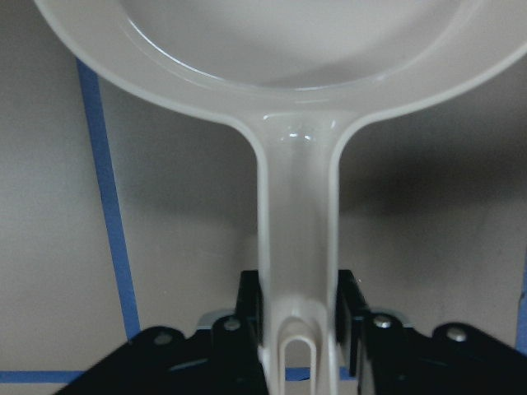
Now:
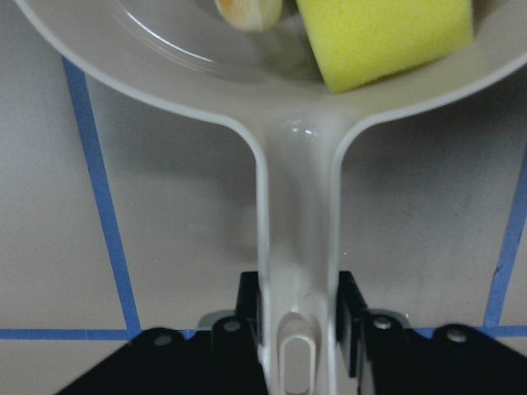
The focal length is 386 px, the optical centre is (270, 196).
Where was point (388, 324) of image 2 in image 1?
on the gripper
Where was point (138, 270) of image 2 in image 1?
[147, 303]
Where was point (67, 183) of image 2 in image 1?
[80, 212]
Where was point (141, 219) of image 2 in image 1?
[151, 247]
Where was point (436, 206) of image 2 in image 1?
[450, 227]
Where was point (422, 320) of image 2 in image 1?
hidden
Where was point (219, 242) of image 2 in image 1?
[229, 270]
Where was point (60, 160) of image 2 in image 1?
[74, 189]
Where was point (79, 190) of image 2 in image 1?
[91, 219]
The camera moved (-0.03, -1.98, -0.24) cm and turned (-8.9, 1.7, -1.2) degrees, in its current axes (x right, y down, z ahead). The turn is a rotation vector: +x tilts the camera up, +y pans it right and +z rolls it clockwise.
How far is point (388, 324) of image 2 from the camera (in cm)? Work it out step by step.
Same point in image 1: it moves with the camera, so can't triangulate
Depth ≈ 10.9 cm
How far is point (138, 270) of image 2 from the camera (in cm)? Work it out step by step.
Same point in image 1: (147, 303)
Lens distortion: small
With the camera's turn undone = (147, 303) rotated by (8.9, -1.7, 1.2) degrees = (137, 239)
Shift in y = 239 - 270 = -31 px
Pixels from centre = 239 - 196 = 43 px
Depth = (focal length * move down - pixels from centre * move ahead) / shift = (386 * (-1.98) - 43 * (-0.24)) / (-31) = (-764.28 - (-10.32)) / (-31) = -753.96 / (-31) = 24.3 cm
